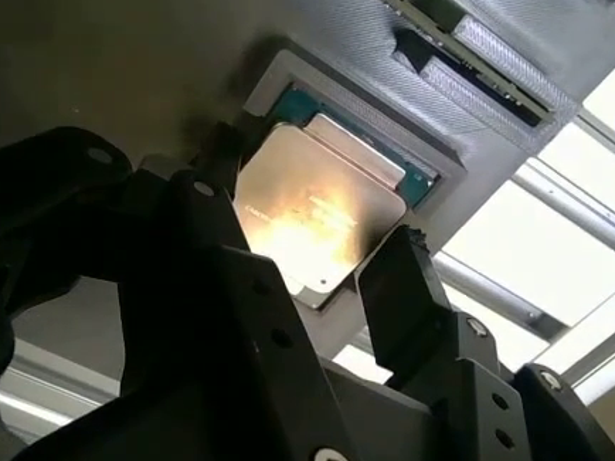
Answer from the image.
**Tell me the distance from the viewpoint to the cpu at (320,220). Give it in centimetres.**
14.8 cm.

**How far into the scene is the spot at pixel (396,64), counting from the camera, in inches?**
About 5.5 in.

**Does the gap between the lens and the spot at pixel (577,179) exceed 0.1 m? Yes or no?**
yes

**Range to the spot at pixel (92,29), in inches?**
It's 5.2 in away.

